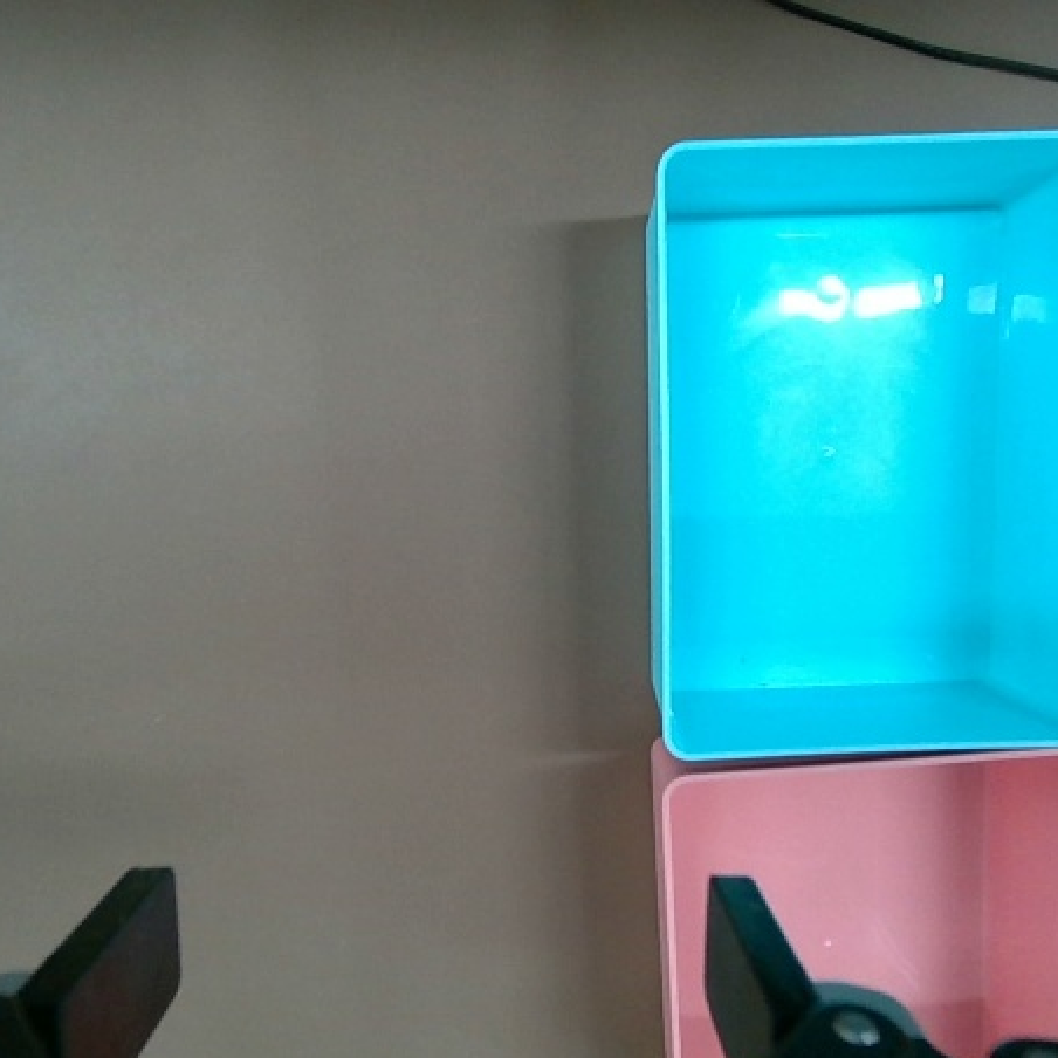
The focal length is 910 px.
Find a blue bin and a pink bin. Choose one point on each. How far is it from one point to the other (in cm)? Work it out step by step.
Blue bin: at (890, 314), depth ≈ 55.7 cm
Pink bin: at (928, 878), depth ≈ 60.1 cm
Gap across the image ≈ 36.7 cm
Depth gap = 60.1 - 55.7 = 4.4 cm
Total distance = √(gap across the image² + depth gap²) = √(36.7² + 4.4²) = 37.0 cm
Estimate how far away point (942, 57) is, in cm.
53.8
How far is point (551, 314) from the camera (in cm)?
55.5
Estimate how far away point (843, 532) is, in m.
0.574
